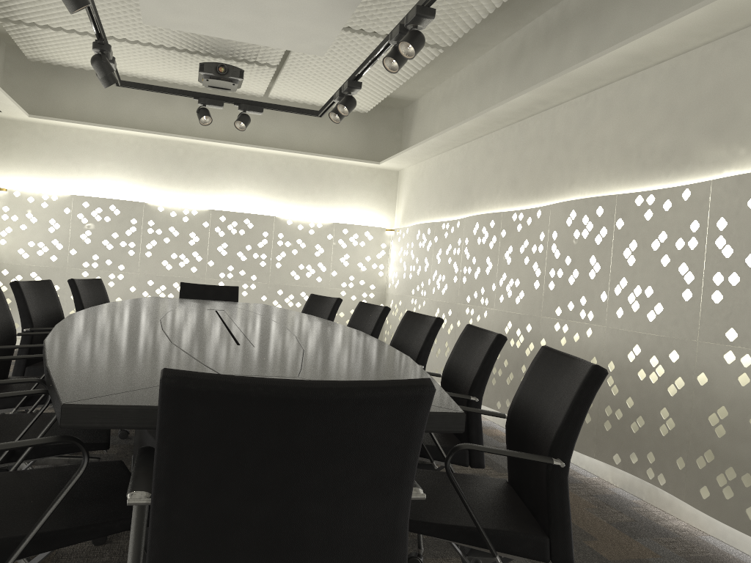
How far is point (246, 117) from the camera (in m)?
4.647
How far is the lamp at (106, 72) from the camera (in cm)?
383.5
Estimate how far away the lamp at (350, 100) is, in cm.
397.1
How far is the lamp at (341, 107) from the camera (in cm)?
418.6
